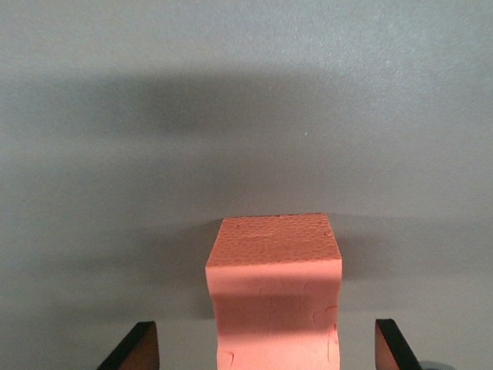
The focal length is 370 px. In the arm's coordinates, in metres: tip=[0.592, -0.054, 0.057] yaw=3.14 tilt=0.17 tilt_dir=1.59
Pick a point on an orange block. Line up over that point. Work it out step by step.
Orange block: pixel (275, 265)
Going straight down, the gripper lands at: (268, 320)
Offset right in the picture ~ 0.004 m
Offset up in the picture ~ 0.028 m
Picture right, in the arm's axes = (cos(yaw), sin(yaw)) = (cos(3.14), sin(3.14)) = (-1.000, 0.002)
Picture up, in the arm's axes = (-sin(yaw), cos(yaw)) = (-0.002, -1.000)
Move = offset right * picture right + offset up * picture up = 0.004 * (-1.000, 0.002) + 0.028 * (-0.002, -1.000) = (-0.004, -0.028) m
New position = tip + move = (0.592, -0.054) + (-0.004, -0.028) = (0.588, -0.082) m
Distance to move = sqrt((-0.004)**2 + (-0.028)**2) = 0.028 m
Already lined up (within 0.02 m)? 0.028 >= 0.02, so no
